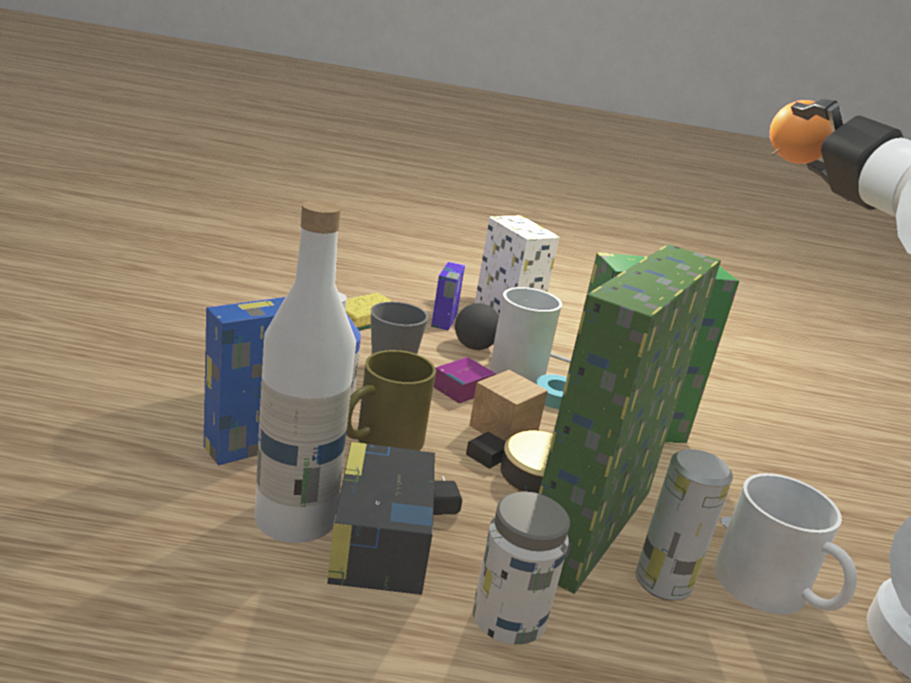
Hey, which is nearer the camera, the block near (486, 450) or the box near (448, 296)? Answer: block
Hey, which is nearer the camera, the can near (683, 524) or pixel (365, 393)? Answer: can near (683, 524)
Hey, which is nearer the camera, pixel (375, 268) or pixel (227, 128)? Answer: pixel (375, 268)
